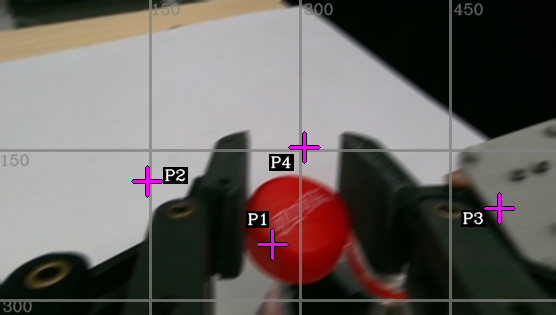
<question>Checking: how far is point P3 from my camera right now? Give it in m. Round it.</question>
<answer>0.12 metres.</answer>
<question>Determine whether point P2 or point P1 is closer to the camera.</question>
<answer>Point P1.</answer>
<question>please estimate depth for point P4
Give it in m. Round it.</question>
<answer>0.38 metres.</answer>
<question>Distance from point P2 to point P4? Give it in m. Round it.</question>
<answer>0.18 metres.</answer>
